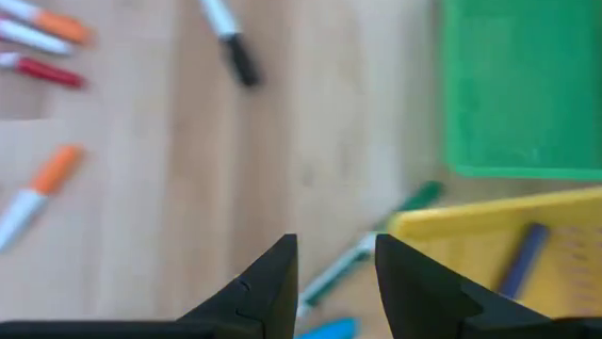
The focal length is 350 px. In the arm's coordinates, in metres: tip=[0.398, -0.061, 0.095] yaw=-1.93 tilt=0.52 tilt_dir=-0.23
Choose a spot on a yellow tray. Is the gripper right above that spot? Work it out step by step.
Yellow tray: pixel (585, 279)
Going straight down, the gripper lands at: (333, 242)
Error right in the image ≈ 0.138 m
Error up in the image ≈ -0.020 m
Image right, in the arm's axes = (cos(yaw), sin(yaw)) = (cos(-1.93), sin(-1.93)) = (-0.352, -0.936)
Image up, in the arm's axes = (-sin(yaw), cos(yaw)) = (0.936, -0.352)
Move = error right × image right + error up × image up = 0.138 × (-0.352, -0.936) + (-0.020) × (0.936, -0.352) = (-0.067, -0.122) m
Target = tip + move = (0.398, -0.061) + (-0.067, -0.122) = (0.331, -0.183) m
Length of the move = √((-0.067)² + (-0.122)²) = 0.139 m
Lined up (within 0.02 m)? 0.139 ≥ 0.02, so no
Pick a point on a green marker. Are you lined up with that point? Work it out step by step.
Green marker: pixel (428, 193)
Going straight down, the gripper lands at: (333, 242)
Error right in the image ≈ 0.058 m
Error up in the image ≈ 0.029 m
Image right, in the arm's axes = (cos(yaw), sin(yaw)) = (cos(-1.93), sin(-1.93)) = (-0.352, -0.936)
Image up, in the arm's axes = (-sin(yaw), cos(yaw)) = (0.936, -0.352)
Move = error right × image right + error up × image up = 0.058 × (-0.352, -0.936) + 0.029 × (0.936, -0.352) = (0.007, -0.064) m
Target = tip + move = (0.398, -0.061) + (0.007, -0.064) = (0.405, -0.125) m
Length of the move = √(0.007² + (-0.064)²) = 0.064 m
Lined up (within 0.02 m)? 0.064 ≥ 0.02, so no
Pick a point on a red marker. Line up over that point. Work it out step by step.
Red marker: pixel (12, 61)
Going straight down, the gripper lands at: (333, 242)
Error right in the image ≈ -0.224 m
Error up in the image ≈ 0.124 m
Image right, in the arm's axes = (cos(yaw), sin(yaw)) = (cos(-1.93), sin(-1.93)) = (-0.352, -0.936)
Image up, in the arm's axes = (-sin(yaw), cos(yaw)) = (0.936, -0.352)
Move = error right × image right + error up × image up = -0.224 × (-0.352, -0.936) + 0.124 × (0.936, -0.352) = (0.195, 0.166) m
Target = tip + move = (0.398, -0.061) + (0.195, 0.166) = (0.593, 0.105) m
Length of the move = √(0.195² + 0.166²) = 0.256 m
Lined up before the move (within 0.02 m)? 0.256 ≥ 0.02, so no
